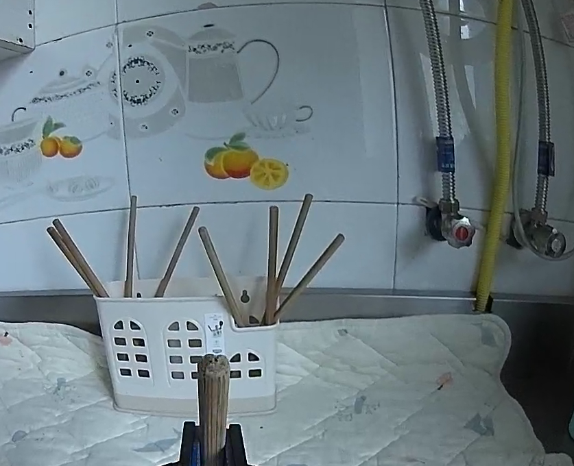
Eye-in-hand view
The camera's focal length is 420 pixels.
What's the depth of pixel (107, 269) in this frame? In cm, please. 52.8 cm.
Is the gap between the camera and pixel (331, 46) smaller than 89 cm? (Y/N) Y.
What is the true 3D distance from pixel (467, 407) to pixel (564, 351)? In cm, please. 20.8 cm.
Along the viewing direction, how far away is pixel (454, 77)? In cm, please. 47.6 cm.
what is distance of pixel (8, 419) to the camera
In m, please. 0.383 m.
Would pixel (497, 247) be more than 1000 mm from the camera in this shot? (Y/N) N.
